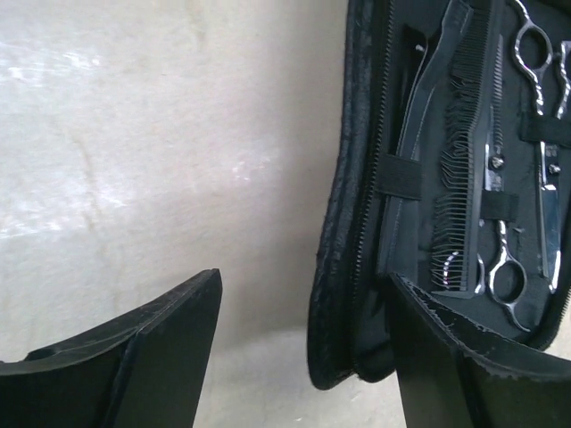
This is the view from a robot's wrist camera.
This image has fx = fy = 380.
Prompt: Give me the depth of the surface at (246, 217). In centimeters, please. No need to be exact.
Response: About 18 centimeters from the camera.

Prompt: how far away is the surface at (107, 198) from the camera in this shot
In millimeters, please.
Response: It's 174 millimeters away.

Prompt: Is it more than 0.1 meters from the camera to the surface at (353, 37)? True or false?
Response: true

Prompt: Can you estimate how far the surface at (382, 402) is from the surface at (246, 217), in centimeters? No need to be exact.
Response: Roughly 12 centimeters in a straight line.

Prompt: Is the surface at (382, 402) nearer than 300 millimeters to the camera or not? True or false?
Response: true

